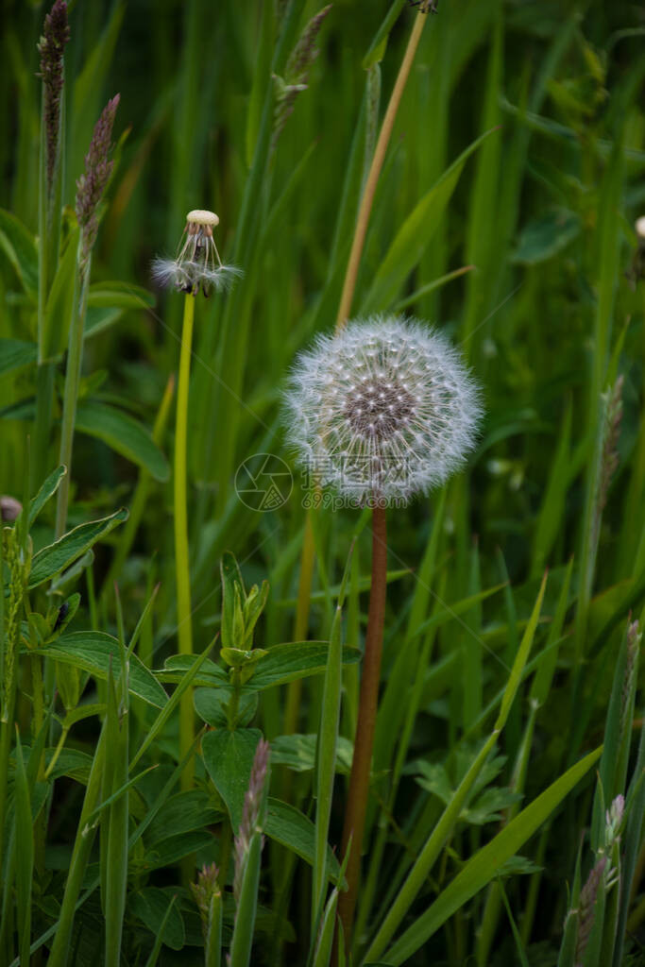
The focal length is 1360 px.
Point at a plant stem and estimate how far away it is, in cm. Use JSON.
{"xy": [343, 317], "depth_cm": 34.3}
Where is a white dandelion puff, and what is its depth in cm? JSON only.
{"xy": [381, 410], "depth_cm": 31.5}
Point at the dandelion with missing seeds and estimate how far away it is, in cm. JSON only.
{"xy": [191, 281], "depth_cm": 29.7}
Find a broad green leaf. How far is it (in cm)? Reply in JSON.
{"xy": [415, 235], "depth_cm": 37.5}
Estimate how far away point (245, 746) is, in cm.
30.0
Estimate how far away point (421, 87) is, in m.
0.487
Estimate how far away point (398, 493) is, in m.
0.311
